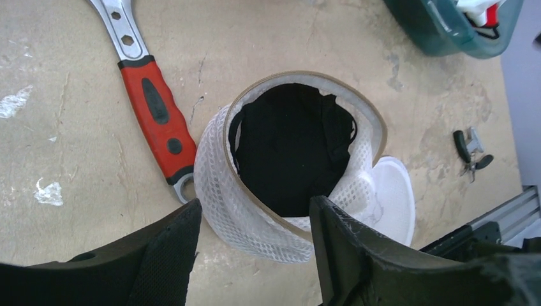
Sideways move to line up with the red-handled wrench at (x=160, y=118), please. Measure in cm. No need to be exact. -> left 9 centimetres
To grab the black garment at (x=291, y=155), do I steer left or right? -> right
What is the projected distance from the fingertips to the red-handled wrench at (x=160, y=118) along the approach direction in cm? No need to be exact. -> 9 centimetres
